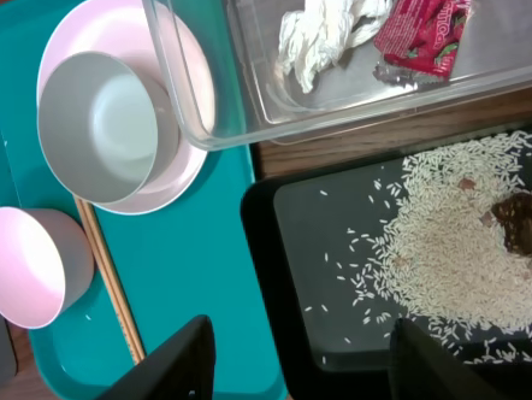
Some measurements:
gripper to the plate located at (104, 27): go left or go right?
For the plate located at (104, 27), it's left.
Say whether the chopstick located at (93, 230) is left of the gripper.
Yes.
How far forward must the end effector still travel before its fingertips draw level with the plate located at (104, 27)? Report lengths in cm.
The plate located at (104, 27): 29.4 cm.
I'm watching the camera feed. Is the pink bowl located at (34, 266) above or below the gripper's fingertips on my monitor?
The pink bowl located at (34, 266) appears above the gripper's fingertips in the photo.
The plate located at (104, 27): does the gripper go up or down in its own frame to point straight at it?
To aim directly at the plate located at (104, 27), the end effector must shift, in its own frame, up.
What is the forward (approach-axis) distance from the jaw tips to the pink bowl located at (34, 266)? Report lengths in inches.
That'd be 10.6 in.
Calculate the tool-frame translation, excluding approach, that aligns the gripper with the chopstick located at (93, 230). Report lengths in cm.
It's 20.7 cm to the left and 12.1 cm down in the gripper's frame.
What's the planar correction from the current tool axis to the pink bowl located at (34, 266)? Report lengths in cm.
Aligning the claw with the pink bowl located at (34, 266) in the gripper frame takes 28.5 cm to the left and 17.0 cm down.
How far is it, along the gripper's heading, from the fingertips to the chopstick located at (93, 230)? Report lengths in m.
0.263 m from the fingertips.
